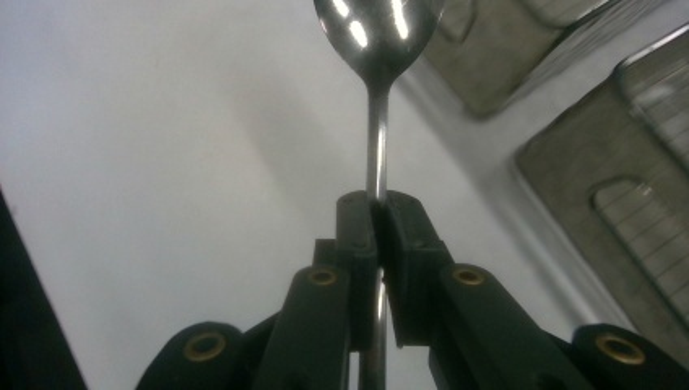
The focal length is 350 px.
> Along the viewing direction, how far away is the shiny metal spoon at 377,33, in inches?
3.3 inches
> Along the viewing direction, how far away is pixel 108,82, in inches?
8.1 inches
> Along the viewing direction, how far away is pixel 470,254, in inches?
7.2 inches
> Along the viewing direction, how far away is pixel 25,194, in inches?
7.4 inches
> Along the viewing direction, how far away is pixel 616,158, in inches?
5.2 inches
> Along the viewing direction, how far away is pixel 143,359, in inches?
6.7 inches
